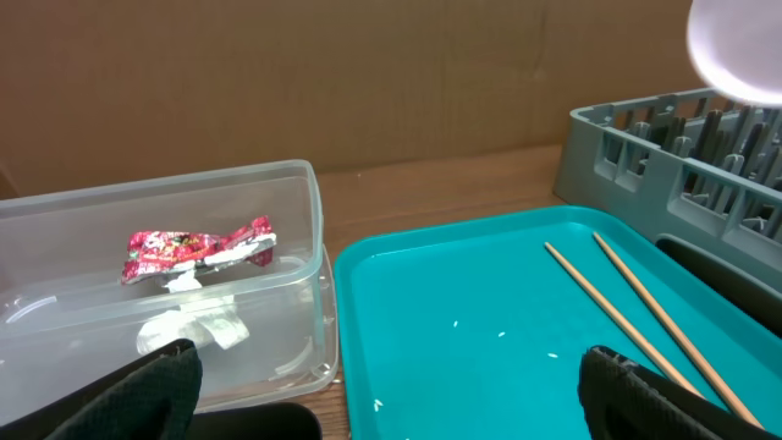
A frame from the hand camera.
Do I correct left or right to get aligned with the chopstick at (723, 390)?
My answer: right.
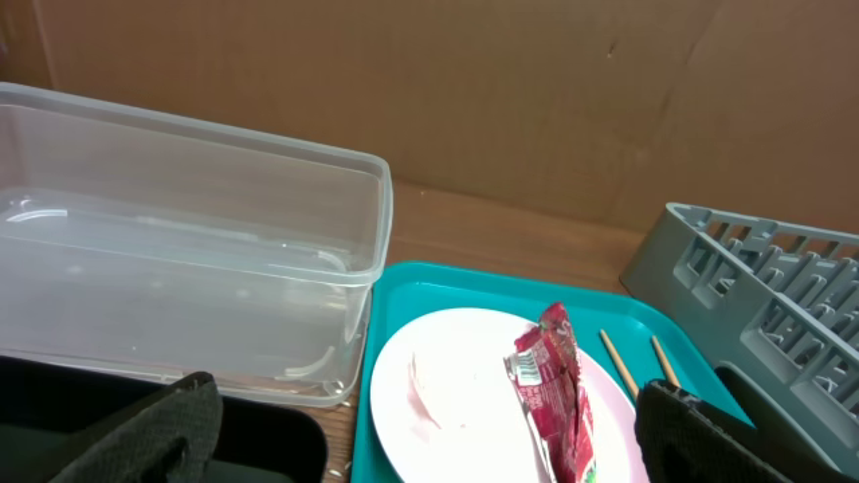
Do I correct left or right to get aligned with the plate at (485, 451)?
My answer: right.
